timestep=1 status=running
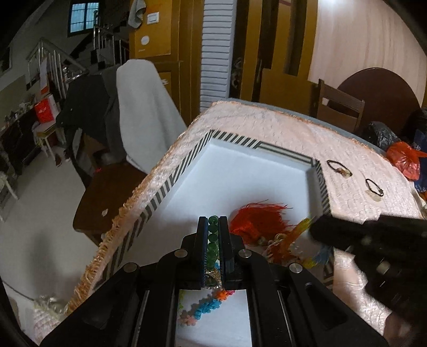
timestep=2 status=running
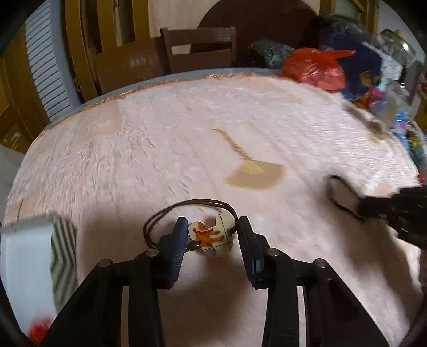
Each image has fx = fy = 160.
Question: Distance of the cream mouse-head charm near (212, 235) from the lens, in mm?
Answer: 114 mm

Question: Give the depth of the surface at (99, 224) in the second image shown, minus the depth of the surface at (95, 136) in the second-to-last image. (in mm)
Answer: -504 mm

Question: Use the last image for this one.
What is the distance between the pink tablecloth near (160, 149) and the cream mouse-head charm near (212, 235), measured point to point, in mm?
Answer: 129 mm

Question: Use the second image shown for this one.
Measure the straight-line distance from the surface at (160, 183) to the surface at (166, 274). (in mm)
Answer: 110 mm

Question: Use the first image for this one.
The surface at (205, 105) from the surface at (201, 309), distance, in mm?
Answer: 1155 mm

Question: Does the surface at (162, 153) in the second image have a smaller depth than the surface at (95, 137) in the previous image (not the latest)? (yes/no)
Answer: yes

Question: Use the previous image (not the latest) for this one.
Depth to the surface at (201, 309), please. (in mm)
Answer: 124 mm

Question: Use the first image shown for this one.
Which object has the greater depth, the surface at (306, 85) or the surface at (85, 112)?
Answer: the surface at (306, 85)

